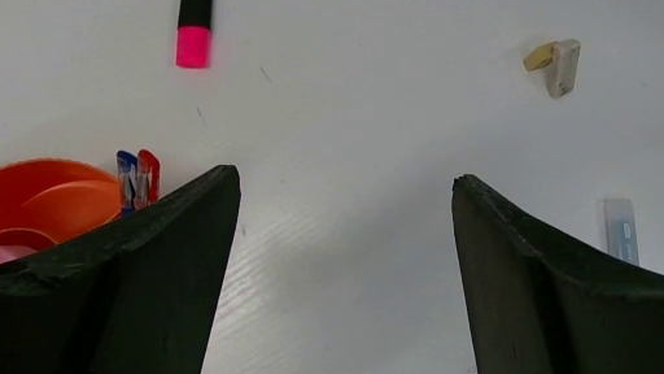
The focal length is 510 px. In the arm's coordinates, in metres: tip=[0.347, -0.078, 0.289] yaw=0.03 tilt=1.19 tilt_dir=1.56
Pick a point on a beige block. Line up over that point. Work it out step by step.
Beige block: pixel (559, 65)
Where the gripper would land: (318, 247)
Offset right in the image ≈ 0.201 m
Offset up in the image ≈ 0.153 m
Image right, in the arm's axes = (cos(yaw), sin(yaw)) = (cos(0.03), sin(0.03)) = (1.000, 0.030)
Image up, in the arm's axes = (-sin(yaw), cos(yaw)) = (-0.030, 1.000)
Move = offset right · image right + offset up · image up = 0.201 · (1.000, 0.030) + 0.153 · (-0.030, 1.000) = (0.196, 0.159) m
Target = tip + move = (0.347, -0.078) + (0.196, 0.159) = (0.543, 0.081) m
Length of the move = √(0.196² + 0.159²) = 0.252 m
Lined up to begin with (within 0.02 m)? 0.252 ≥ 0.02, so no
